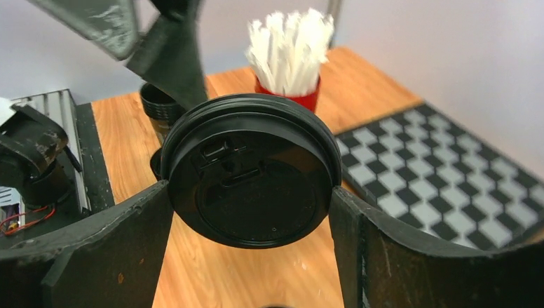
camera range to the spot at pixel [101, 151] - 22 inches
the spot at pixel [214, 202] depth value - 5 inches
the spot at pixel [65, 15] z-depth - 5 inches
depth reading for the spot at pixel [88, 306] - 3 inches
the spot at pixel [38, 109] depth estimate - 24 inches
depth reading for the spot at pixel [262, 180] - 5 inches
